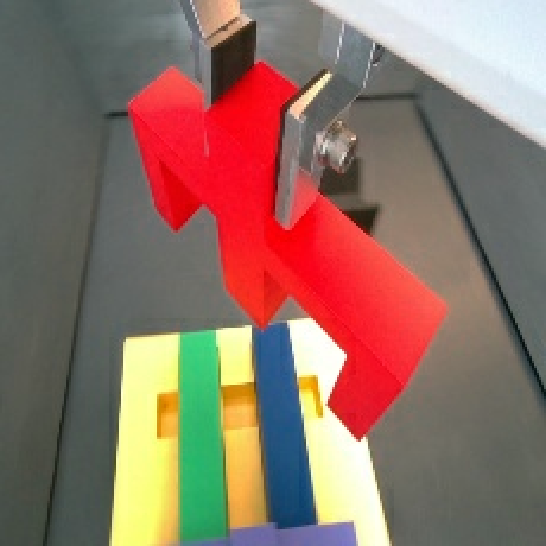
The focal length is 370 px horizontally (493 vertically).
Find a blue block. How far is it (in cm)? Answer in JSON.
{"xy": [290, 492], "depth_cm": 29.9}
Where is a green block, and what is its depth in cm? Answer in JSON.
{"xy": [202, 499], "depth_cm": 29.7}
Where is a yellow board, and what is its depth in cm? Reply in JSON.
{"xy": [145, 490], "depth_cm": 32.5}
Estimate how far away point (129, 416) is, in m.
0.354
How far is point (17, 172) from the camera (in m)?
0.464
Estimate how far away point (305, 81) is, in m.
0.638
